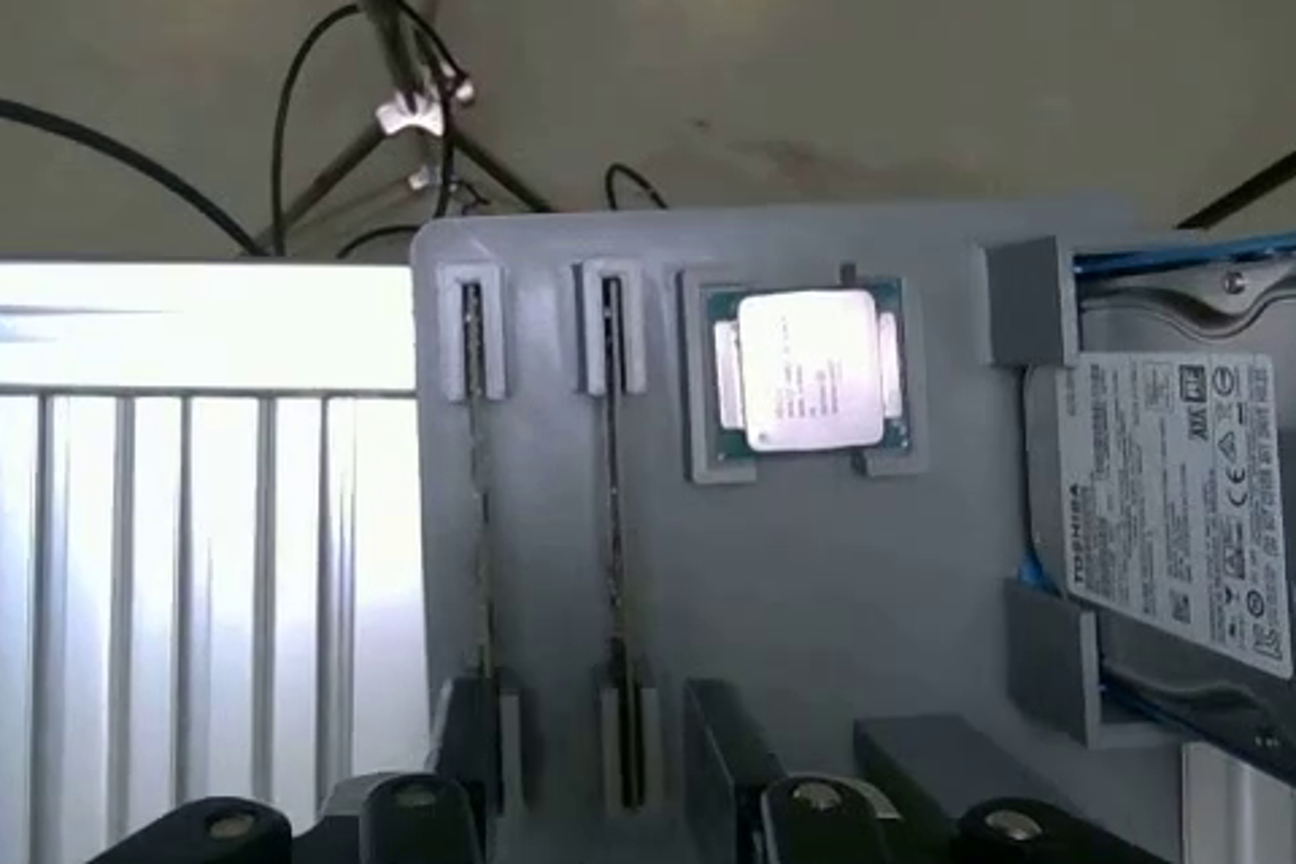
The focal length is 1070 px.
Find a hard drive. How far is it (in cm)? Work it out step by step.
Position in the image: (1200, 449)
Endpoints: (1198, 265), (1198, 730)
Size in pixels = 730 − 265 = 465 px
Actual size ≈ 10.1 cm
Distance = focal length × actual size ÷ size in pixels = 1070 × 10.1 ÷ 465 = 23.2 cm
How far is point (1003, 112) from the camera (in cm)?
118.8
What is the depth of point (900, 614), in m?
0.294
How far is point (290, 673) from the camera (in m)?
0.299
